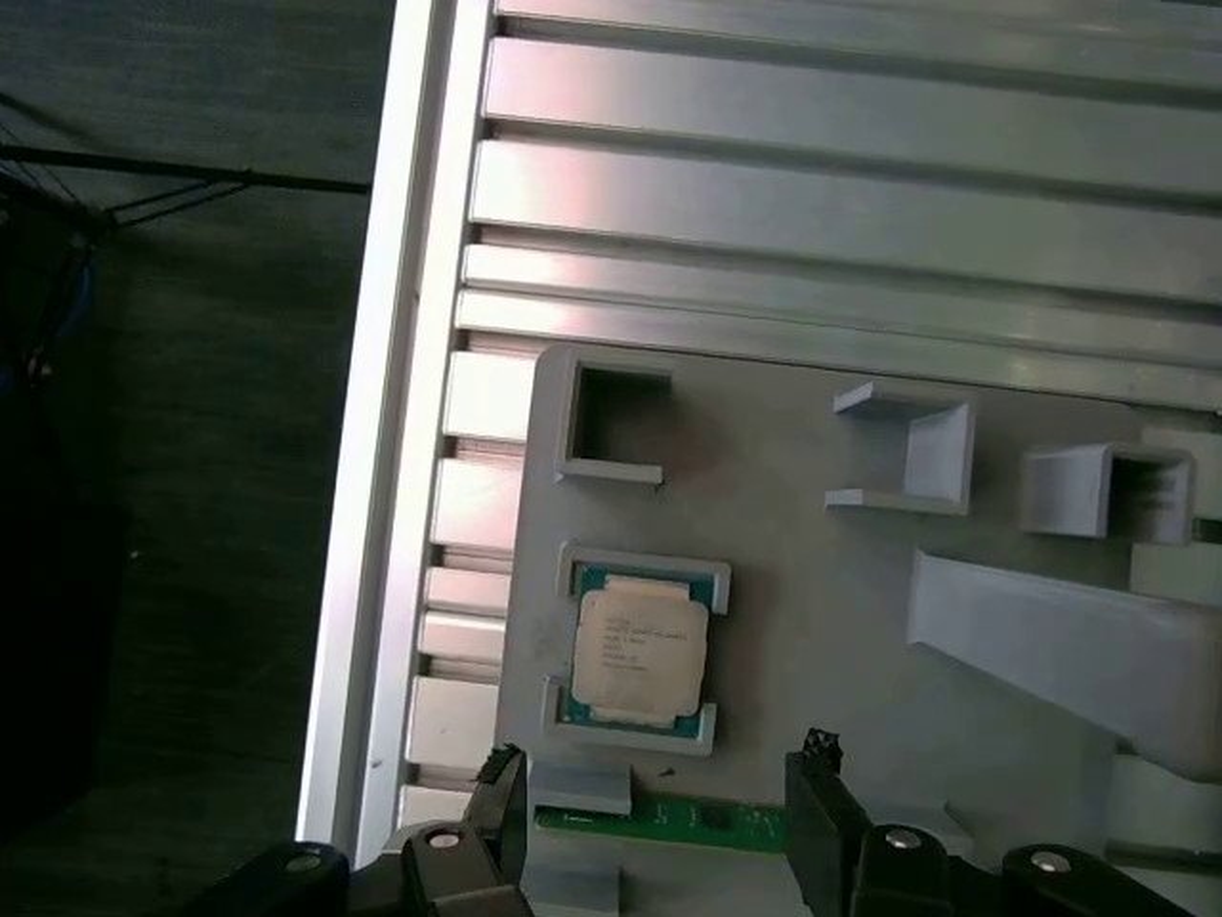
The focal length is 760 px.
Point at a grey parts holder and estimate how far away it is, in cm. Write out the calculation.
Position in the image: (930, 457)
Opposite edges: (896, 508), (906, 382)
Size in the image = √((906 - 896)² + (508 - 382)²) = 126 px
True size ≈ 3.8 cm
Distance from the camera = focal length × true size / size in the image = 760 × 3.8 / 126 = 22.9 cm
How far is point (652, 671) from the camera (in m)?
0.251
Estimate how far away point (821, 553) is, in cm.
26.7
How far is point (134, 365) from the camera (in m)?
1.140
